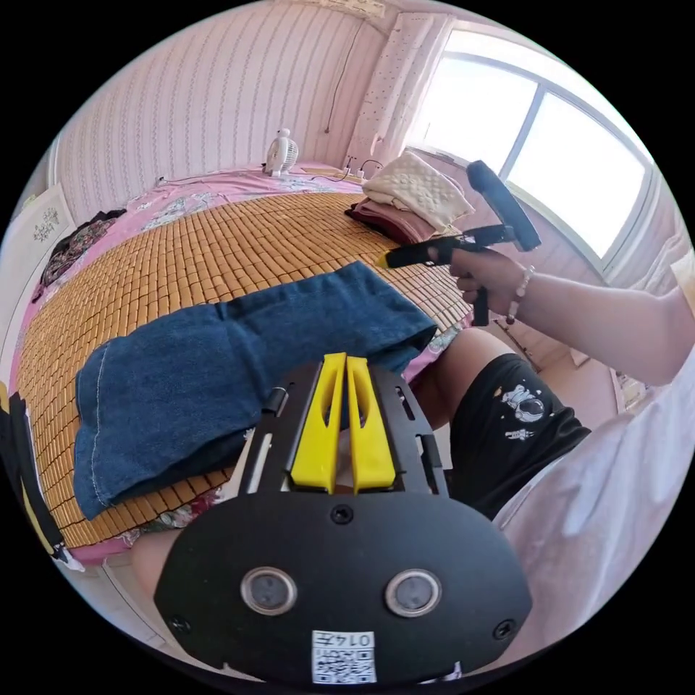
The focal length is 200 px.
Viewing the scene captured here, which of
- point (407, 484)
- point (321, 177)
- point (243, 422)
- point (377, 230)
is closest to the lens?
point (407, 484)

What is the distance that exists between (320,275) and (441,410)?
1.290 feet

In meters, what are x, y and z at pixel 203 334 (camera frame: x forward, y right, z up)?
(0.253, -0.215, 0.029)

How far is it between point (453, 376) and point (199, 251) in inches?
25.31

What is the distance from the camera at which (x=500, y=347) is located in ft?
1.069

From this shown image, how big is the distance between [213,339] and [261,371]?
3.67 inches

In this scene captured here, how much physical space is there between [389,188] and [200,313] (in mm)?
597

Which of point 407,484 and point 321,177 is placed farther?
point 321,177

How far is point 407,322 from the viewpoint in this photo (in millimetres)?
329

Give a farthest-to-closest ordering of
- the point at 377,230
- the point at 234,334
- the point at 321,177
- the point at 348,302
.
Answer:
1. the point at 321,177
2. the point at 377,230
3. the point at 348,302
4. the point at 234,334

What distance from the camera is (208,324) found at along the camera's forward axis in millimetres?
261

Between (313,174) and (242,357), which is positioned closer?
(242,357)

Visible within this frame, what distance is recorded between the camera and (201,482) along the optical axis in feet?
0.560

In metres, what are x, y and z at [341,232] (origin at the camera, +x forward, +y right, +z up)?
(0.541, -0.025, 0.362)

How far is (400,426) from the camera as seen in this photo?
0.253 feet

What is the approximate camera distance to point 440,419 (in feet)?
1.490

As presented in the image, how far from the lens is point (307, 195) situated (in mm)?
704

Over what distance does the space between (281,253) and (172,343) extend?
30.8cm

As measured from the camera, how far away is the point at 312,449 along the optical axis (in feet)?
0.224

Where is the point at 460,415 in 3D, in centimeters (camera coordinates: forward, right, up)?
(30.3, 18.6, -10.3)

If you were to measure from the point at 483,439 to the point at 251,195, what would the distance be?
106.7cm

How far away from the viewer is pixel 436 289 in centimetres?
47.0

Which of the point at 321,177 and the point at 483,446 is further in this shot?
the point at 321,177
